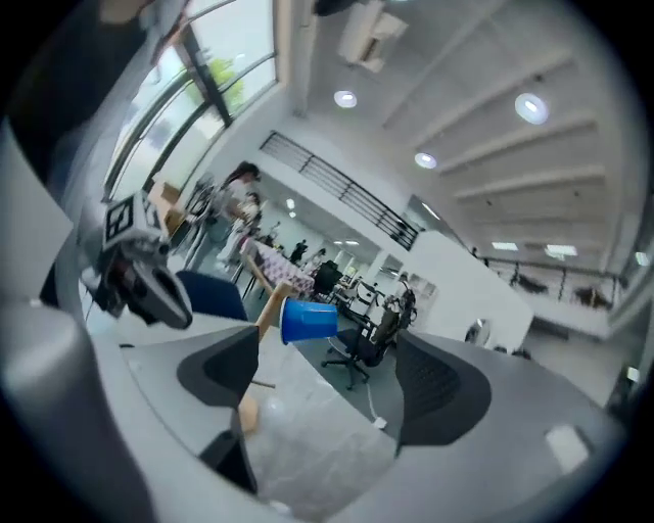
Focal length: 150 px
Prompt: Find a tree. Give the pixel, then the depth in m.
Response: 269,305, 0.23 meters

